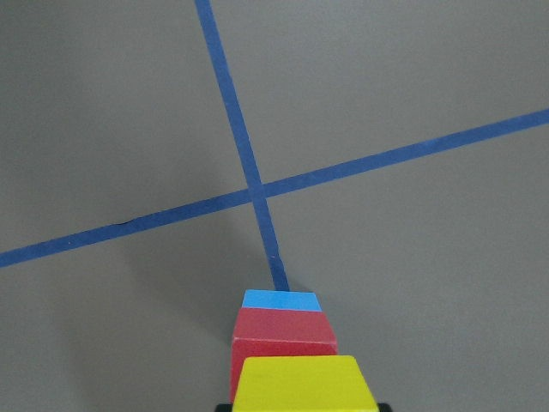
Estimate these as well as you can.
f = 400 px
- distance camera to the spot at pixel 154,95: 27 cm
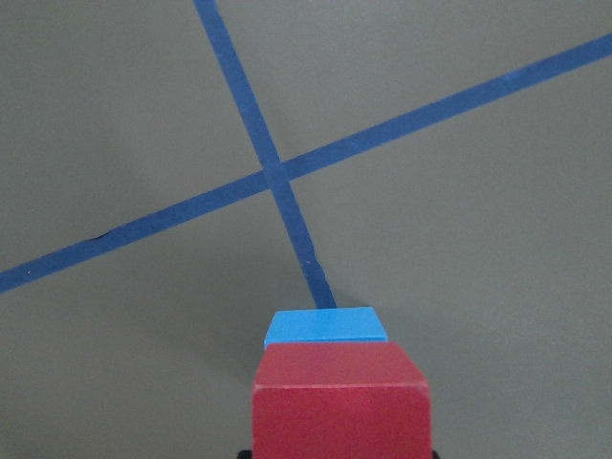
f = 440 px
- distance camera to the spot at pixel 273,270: 23 cm
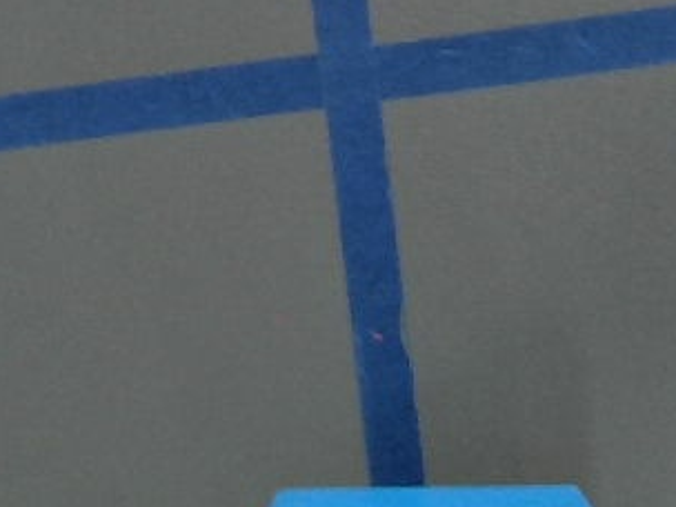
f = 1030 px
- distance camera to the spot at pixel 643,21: 18 cm
